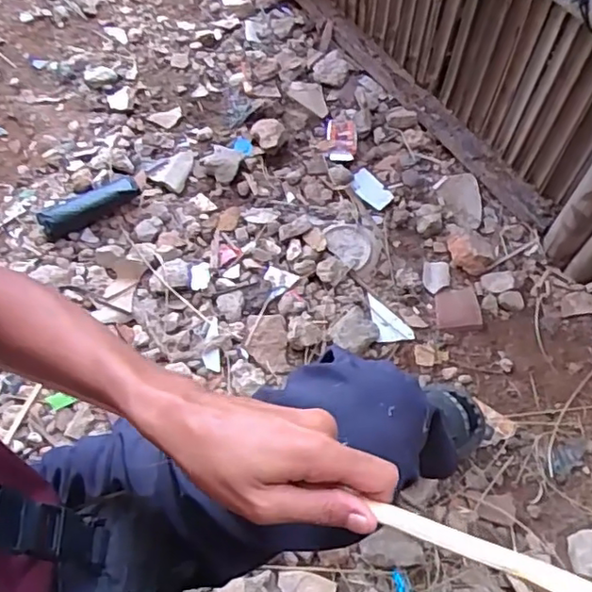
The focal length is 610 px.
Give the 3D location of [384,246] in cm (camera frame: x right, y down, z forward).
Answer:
(18.5, -10.4, 127.0)

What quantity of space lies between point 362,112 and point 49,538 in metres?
1.269

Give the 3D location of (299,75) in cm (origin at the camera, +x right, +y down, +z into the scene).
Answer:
(0.8, -55.6, 153.1)

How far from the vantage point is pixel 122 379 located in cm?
39.9

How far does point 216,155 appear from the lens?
1383mm

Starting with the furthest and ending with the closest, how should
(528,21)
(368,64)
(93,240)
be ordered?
(368,64) > (93,240) > (528,21)

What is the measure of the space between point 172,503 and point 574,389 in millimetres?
871

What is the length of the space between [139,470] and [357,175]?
969 millimetres

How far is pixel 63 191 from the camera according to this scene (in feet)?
4.423

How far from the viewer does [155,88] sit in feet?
5.049

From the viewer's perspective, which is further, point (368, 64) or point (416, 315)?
point (368, 64)

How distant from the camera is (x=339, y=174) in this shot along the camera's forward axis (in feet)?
4.435

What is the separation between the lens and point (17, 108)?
5.001ft

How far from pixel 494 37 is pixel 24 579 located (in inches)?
47.87

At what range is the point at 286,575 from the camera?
0.955m

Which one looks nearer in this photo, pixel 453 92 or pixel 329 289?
pixel 329 289

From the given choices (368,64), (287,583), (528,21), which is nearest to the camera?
(287,583)

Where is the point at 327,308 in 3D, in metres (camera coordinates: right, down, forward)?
(0.062, 0.025, 1.189)

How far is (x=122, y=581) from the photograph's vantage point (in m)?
0.442

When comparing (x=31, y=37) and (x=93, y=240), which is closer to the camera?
(x=93, y=240)

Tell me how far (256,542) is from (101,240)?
2.962 ft

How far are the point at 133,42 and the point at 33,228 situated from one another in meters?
0.654

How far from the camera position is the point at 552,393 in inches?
44.12
